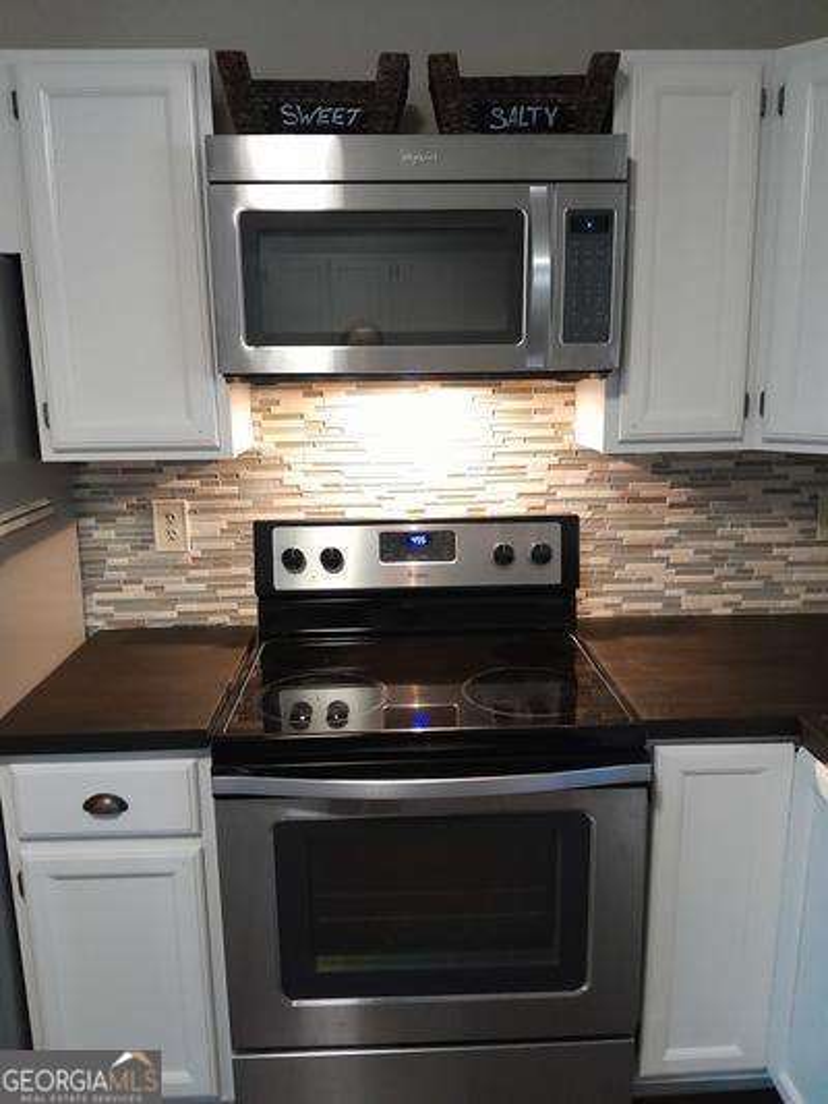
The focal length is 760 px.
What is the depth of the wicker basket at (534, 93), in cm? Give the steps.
Edges: (428, 89), (616, 89)
Real size ≈ 35.3 cm
Size in pixels = 616 − 428 = 188 px
Distance = focal length × real size ÷ size in pixels = 760 × 35.3 ÷ 188 = 142.7 cm
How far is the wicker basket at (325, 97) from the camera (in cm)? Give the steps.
Edges: (222, 92), (408, 95)
Real size ≈ 34.6 cm
Size in pixels = √((408 − 222)² + (95 − 92)²) = 186 px
Distance = focal length × real size ÷ size in pixels = 760 × 34.6 ÷ 186 = 141.4 cm
